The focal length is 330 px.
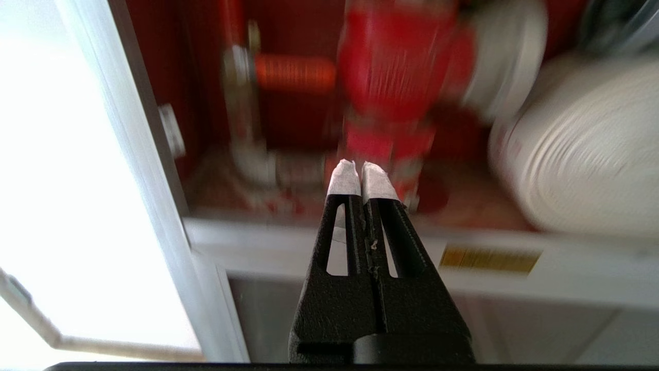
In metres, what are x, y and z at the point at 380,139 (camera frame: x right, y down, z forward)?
(0.048, -0.045, 0.319)

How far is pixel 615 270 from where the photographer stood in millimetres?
320

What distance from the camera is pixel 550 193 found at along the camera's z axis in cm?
31.8

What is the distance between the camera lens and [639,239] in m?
0.325

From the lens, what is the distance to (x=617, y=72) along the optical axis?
26.3cm

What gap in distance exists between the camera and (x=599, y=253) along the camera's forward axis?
312mm

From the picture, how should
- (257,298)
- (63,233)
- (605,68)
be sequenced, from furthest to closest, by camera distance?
(63,233) > (257,298) > (605,68)

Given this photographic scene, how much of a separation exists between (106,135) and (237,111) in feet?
1.170

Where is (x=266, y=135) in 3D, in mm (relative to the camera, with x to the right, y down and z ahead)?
(-74, -59, 387)

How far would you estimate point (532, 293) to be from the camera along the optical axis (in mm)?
353

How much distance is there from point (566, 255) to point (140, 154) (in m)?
0.407

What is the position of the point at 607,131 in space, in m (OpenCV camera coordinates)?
(0.237, -0.048, 0.280)

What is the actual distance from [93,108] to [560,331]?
2.406ft

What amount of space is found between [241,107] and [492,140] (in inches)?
11.32

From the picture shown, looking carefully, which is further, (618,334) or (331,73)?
(618,334)

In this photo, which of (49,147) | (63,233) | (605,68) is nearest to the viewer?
(605,68)

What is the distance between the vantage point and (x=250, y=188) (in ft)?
1.322

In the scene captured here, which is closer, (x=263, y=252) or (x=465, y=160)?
(x=263, y=252)

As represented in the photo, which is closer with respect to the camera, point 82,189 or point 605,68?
point 605,68

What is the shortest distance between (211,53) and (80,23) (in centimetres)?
14.6

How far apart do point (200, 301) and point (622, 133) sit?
488mm

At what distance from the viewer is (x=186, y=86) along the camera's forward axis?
14.24 inches

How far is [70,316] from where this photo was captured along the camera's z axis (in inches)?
37.24
